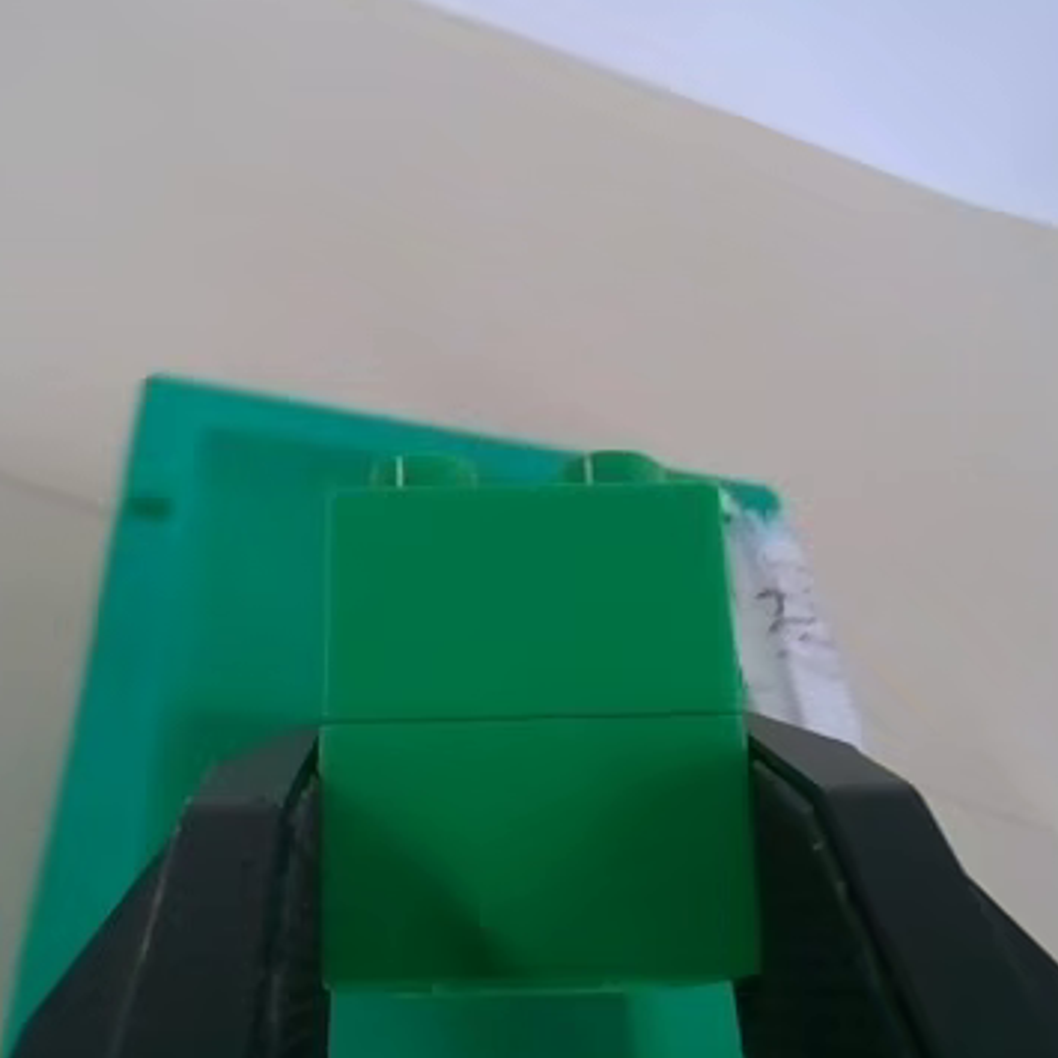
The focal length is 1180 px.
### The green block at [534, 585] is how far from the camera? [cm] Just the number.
8.8

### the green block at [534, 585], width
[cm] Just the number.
1.8

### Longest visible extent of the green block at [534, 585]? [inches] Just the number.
1.2

